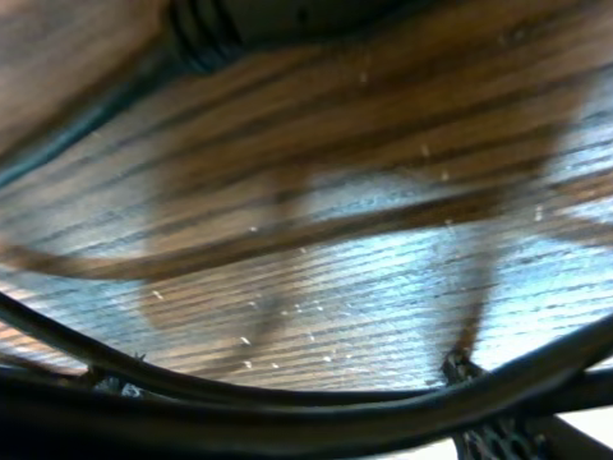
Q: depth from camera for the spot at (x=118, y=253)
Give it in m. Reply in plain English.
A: From the lens, the spot at (x=118, y=253) is about 0.078 m away.
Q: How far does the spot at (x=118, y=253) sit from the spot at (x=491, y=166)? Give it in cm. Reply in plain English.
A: Measured point to point, the spot at (x=491, y=166) and the spot at (x=118, y=253) are 6.6 cm apart.
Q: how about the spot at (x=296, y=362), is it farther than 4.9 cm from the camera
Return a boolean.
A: True
